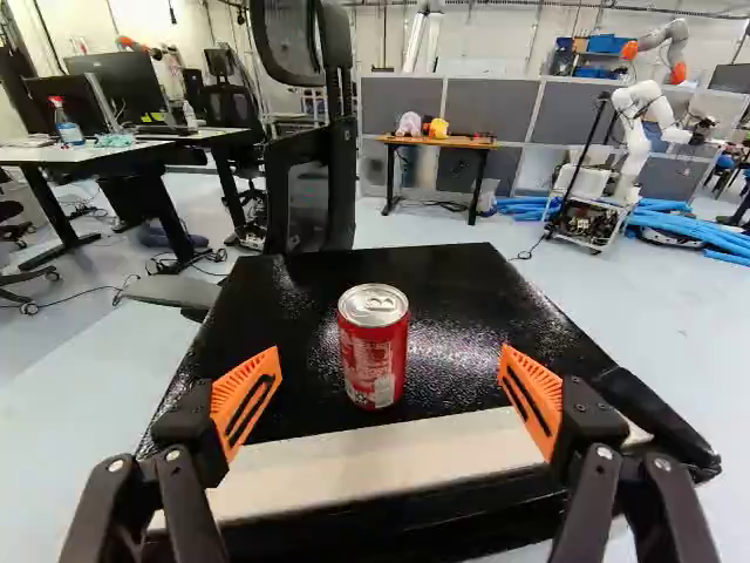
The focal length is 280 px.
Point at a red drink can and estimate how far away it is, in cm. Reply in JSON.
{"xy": [372, 353], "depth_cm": 22.0}
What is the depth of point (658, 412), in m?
0.245
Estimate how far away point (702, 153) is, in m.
2.533
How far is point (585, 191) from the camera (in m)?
2.253
